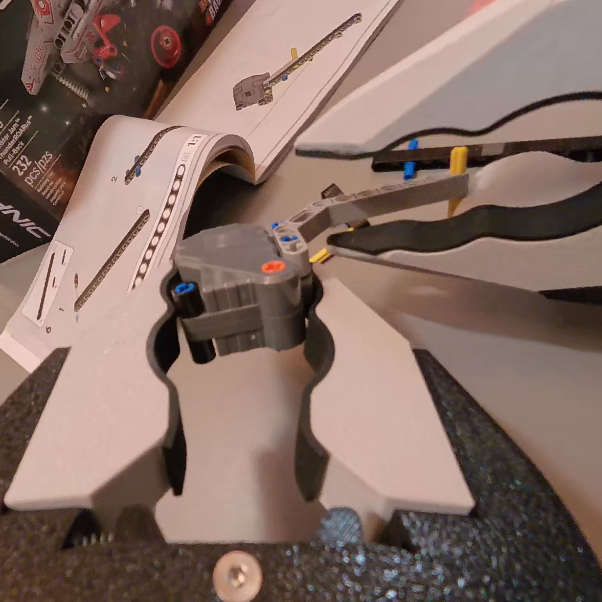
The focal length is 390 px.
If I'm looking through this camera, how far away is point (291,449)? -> ~171 millimetres
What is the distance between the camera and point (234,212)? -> ~240 millimetres
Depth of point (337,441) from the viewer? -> ~74 millimetres
